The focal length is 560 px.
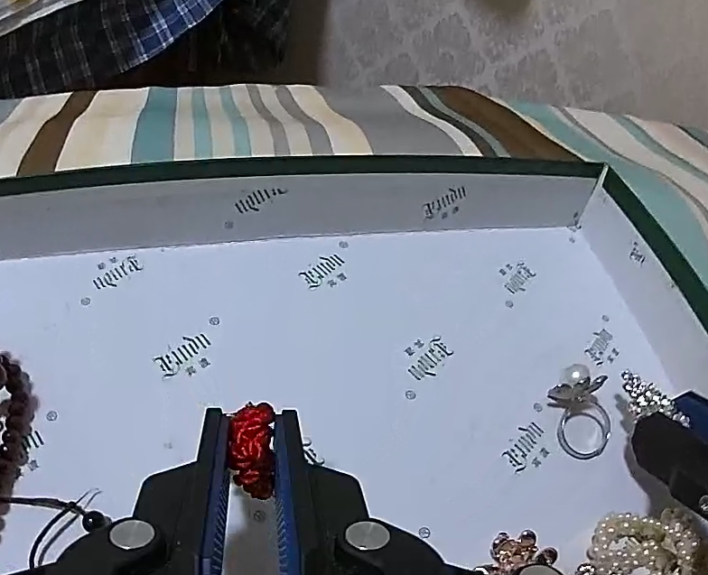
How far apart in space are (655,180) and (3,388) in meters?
0.333

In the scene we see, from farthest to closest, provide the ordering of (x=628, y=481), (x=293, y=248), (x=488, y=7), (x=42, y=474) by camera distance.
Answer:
(x=488, y=7) → (x=293, y=248) → (x=628, y=481) → (x=42, y=474)

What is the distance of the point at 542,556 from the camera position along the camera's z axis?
0.139 m

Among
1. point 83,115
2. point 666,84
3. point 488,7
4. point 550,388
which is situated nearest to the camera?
point 550,388

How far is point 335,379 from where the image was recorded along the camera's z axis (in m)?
0.167

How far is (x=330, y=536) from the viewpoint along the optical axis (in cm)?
7.8

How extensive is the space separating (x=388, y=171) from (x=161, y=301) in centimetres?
9.2

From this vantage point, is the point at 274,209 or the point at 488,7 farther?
the point at 488,7

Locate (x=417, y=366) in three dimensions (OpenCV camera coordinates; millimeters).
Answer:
(21, 25, 177)

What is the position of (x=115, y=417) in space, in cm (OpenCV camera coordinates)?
(-6.6, 3.7, 14.4)

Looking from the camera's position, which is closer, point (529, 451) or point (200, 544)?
point (200, 544)

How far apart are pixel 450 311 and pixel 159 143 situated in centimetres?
13.9

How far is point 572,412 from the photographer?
6.90 inches

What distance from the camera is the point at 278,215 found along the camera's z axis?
0.196 m

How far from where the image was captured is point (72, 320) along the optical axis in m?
0.162

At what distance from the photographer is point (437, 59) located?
0.807 meters

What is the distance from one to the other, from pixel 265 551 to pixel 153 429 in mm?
47

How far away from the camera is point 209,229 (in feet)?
0.629

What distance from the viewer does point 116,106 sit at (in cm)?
27.2

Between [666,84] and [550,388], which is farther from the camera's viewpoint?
[666,84]

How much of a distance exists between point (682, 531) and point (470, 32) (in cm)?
76.4

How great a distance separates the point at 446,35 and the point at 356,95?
53.3 cm

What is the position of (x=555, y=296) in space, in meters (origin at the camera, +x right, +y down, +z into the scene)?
(0.081, 0.003, 0.212)
